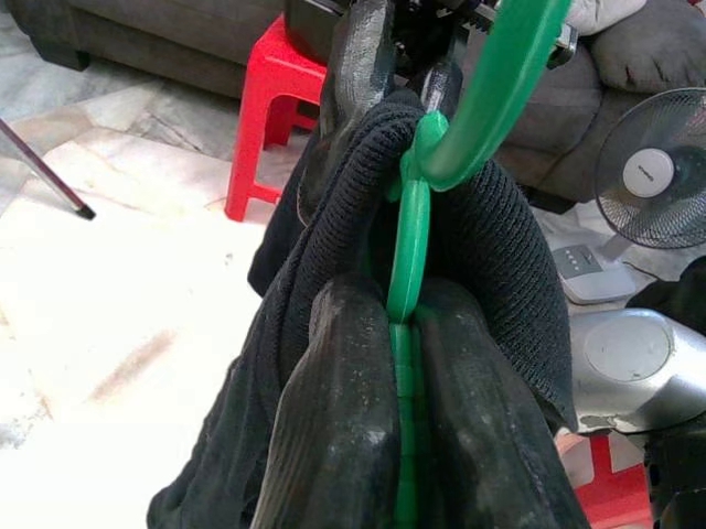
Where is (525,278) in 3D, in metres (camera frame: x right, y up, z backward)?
(0.035, -0.003, -0.094)

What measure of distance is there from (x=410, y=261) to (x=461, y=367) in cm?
2.4

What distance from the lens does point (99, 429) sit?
0.783 m

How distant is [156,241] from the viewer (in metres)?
1.036

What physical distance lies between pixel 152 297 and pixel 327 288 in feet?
3.163

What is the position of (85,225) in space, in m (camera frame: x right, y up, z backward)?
(-0.628, 0.090, -1.015)

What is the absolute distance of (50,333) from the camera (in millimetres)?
858

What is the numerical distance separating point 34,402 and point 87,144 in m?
0.693

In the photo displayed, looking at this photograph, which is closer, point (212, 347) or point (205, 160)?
point (212, 347)

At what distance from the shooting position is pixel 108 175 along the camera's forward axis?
1.118m

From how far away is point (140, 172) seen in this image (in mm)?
1152

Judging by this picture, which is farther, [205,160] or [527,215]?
[205,160]

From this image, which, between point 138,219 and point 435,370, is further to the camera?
point 138,219

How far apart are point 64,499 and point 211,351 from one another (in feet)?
1.096

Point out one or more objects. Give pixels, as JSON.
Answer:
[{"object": "green hanger", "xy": [409, 254]}]

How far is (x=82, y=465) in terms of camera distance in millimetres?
744

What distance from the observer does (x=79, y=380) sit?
821mm

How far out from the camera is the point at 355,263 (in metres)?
0.104
